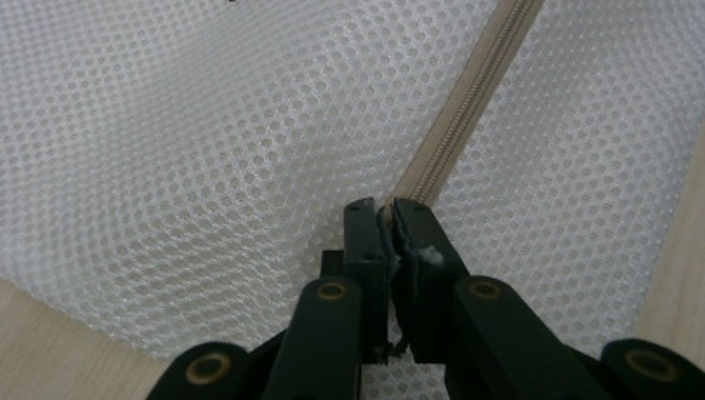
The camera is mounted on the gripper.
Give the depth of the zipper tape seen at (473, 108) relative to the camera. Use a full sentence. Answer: The zipper tape seen at (473, 108) is at a depth of 11.3 centimeters.
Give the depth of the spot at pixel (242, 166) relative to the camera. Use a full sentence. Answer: The spot at pixel (242, 166) is at a depth of 10.3 centimeters.
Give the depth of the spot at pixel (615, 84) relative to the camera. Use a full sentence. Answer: The spot at pixel (615, 84) is at a depth of 11.8 centimeters.
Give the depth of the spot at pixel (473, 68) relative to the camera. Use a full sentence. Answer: The spot at pixel (473, 68) is at a depth of 11.3 centimeters.
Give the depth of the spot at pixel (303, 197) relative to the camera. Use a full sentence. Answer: The spot at pixel (303, 197) is at a depth of 10.5 centimeters.
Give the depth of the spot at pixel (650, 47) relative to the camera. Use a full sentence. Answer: The spot at pixel (650, 47) is at a depth of 12.0 centimeters.
